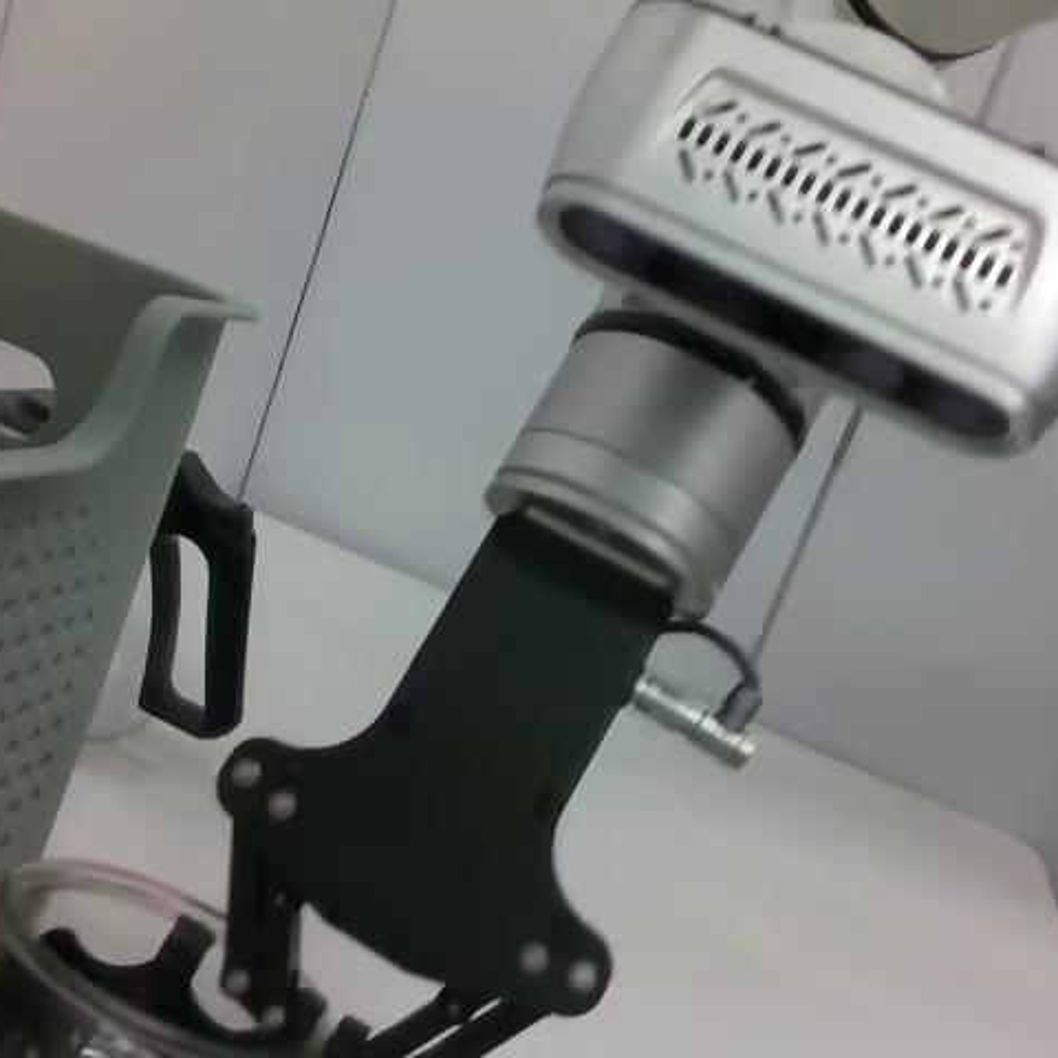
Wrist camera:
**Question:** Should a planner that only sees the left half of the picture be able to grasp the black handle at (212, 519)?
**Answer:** yes

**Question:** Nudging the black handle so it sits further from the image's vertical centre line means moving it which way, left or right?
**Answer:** left

